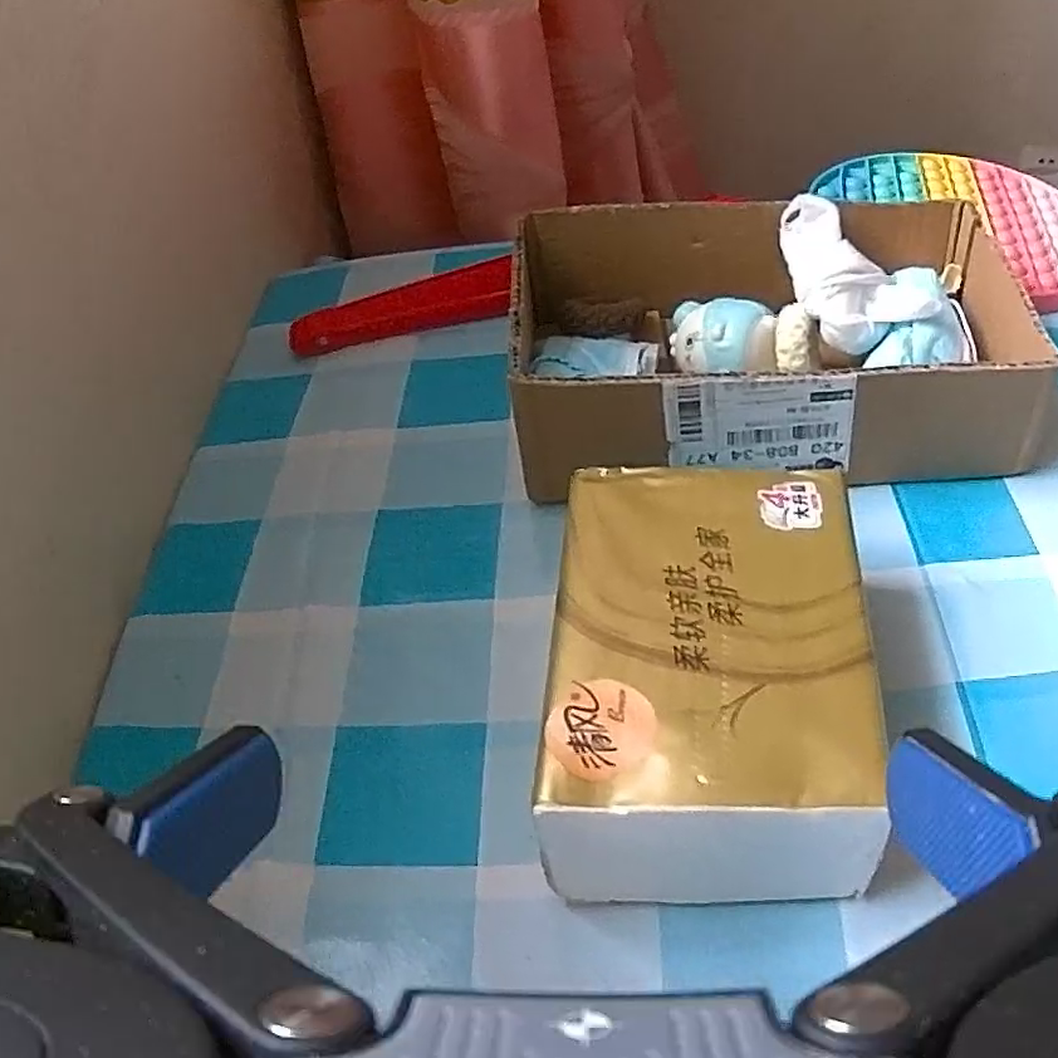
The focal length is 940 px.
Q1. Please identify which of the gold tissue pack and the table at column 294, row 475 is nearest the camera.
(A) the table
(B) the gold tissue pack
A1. B

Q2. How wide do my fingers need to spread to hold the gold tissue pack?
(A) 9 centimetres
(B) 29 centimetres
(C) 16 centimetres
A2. A

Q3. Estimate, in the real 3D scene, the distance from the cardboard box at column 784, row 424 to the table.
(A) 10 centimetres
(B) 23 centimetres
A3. B

